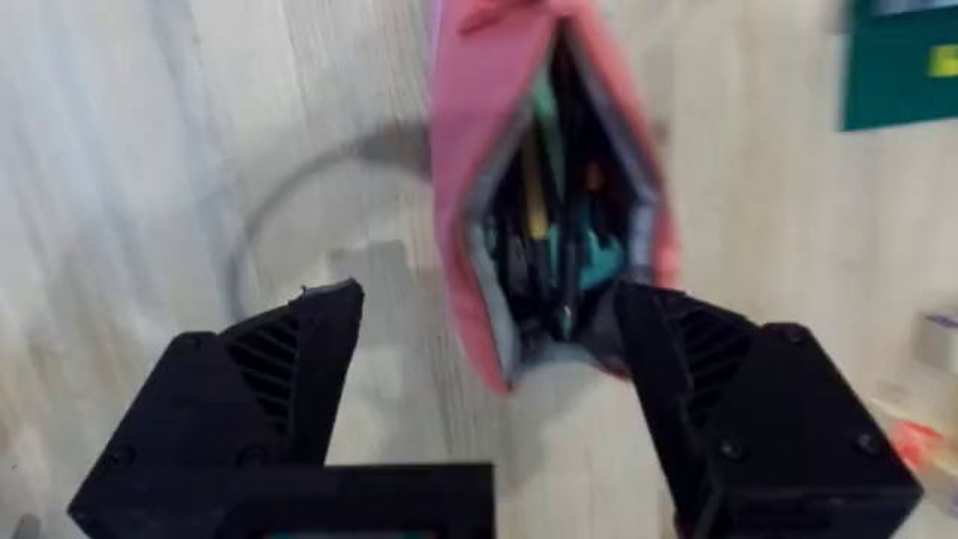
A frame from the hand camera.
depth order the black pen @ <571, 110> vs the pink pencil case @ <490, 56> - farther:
black pen
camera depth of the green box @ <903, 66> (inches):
12
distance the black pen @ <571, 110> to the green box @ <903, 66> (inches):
8
